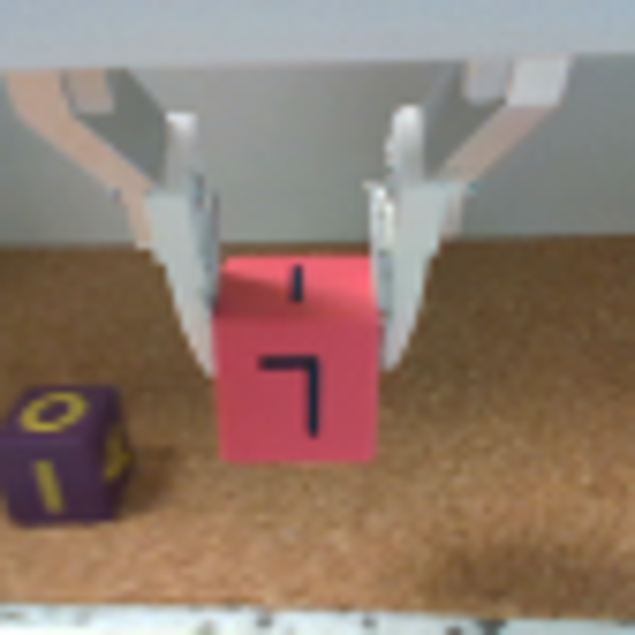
Between the point at x=268, y=185 and the pink cube at x=306, y=389, the lens is nearest to the pink cube at x=306, y=389.
Judging by eye, the point at x=56, y=548 is 25.7 centimeters from the camera.
The purple cube at x=64, y=449 lies at roughly 24.8 centimeters from the camera.
From the lens, the point at x=86, y=570 is about 24.7 centimeters away.
Looking through the camera, the point at x=532, y=419 is about 30.6 centimeters away.
Going straight from the purple cube at x=64, y=449 to the pink cube at x=306, y=389 covers 11.0 centimeters.
Of the point at x=343, y=132 and the point at x=117, y=366, the one with the larger depth is the point at x=343, y=132.
